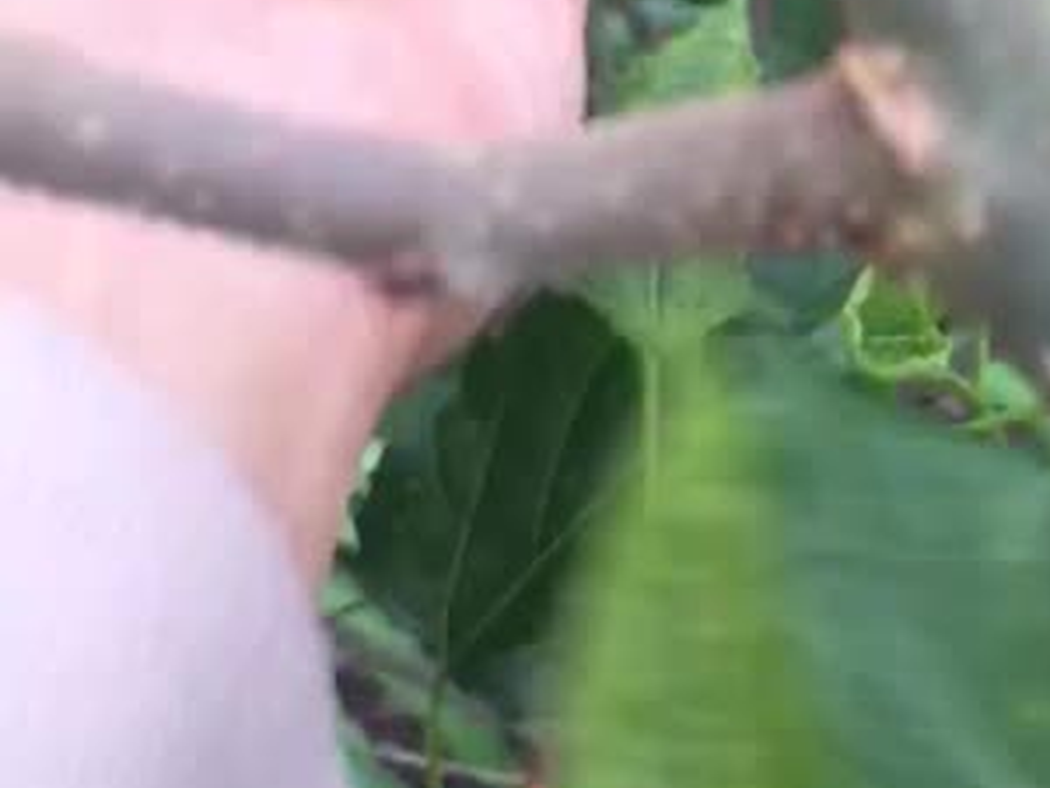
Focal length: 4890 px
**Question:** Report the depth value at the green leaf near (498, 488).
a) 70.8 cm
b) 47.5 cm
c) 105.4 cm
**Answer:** c) 105.4 cm

